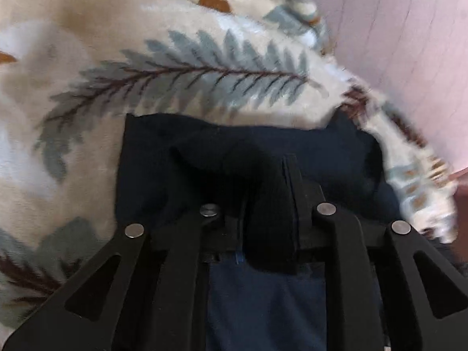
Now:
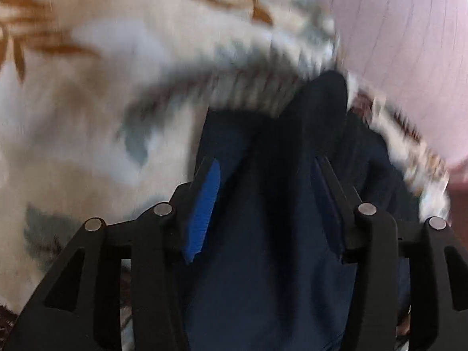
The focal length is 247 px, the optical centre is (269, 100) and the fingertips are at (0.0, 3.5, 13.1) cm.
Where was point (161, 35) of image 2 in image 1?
[83, 33]
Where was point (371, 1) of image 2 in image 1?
out of view
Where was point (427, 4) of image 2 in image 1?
out of view
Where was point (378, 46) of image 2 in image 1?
[374, 36]
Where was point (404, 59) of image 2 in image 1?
[406, 52]
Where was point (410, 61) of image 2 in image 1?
[413, 55]
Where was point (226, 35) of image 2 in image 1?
[166, 26]
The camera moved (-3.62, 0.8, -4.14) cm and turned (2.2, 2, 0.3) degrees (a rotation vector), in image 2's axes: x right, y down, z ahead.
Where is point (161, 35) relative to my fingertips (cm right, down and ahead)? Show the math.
Same point in image 1: (83, 33)
Lens distortion: too large to triangulate
Estimated depth ≈ 13.3 cm
Right of the camera ≈ -6.4 cm
Down from the camera ≈ -3.9 cm
From the fingertips = (right, down, depth) − fingertips = (-6.4, -3.9, 13.3) − (0.0, 3.5, 13.1) = (-6.4, -7.4, 0.2) cm
Would the fingertips close on that exact spot? no
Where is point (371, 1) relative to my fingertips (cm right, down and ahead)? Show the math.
Same point in image 1: out of view, so can't triangulate
Estimated depth ≈ 24.3 cm
Right of the camera ≈ 11.5 cm
Down from the camera ≈ -11.1 cm
From the fingertips = (right, down, depth) − fingertips = (11.5, -11.1, 24.3) − (0.0, 3.5, 13.1) = (11.5, -14.6, 11.2) cm
Would the fingertips close on that exact spot? no
